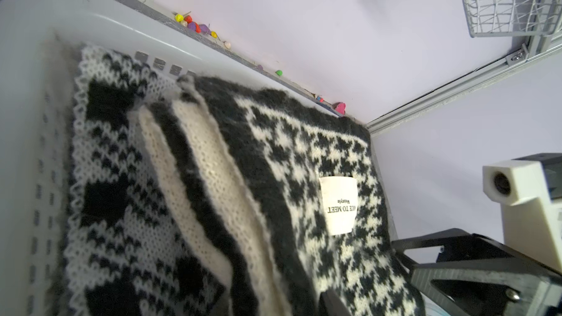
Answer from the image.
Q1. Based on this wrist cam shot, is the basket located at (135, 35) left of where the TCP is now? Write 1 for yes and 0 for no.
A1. 1

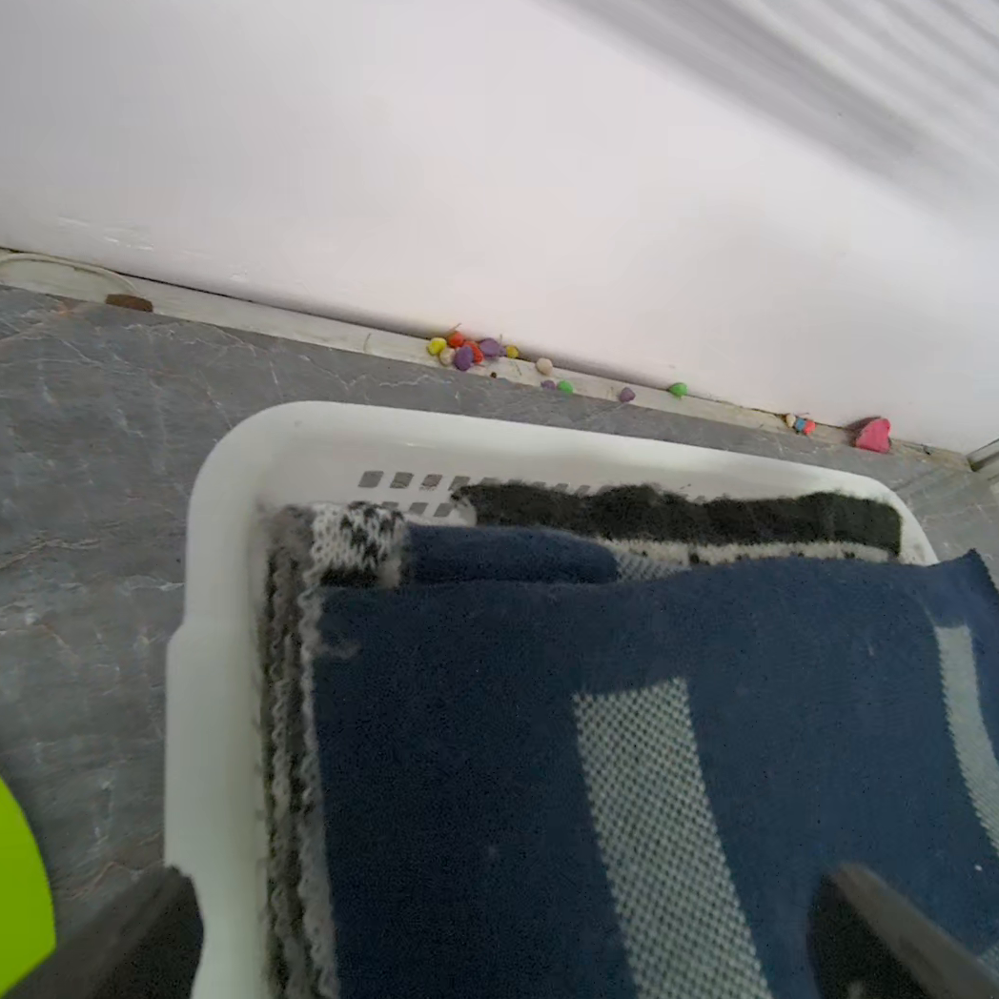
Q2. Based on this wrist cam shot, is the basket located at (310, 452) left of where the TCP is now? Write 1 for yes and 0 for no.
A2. 1

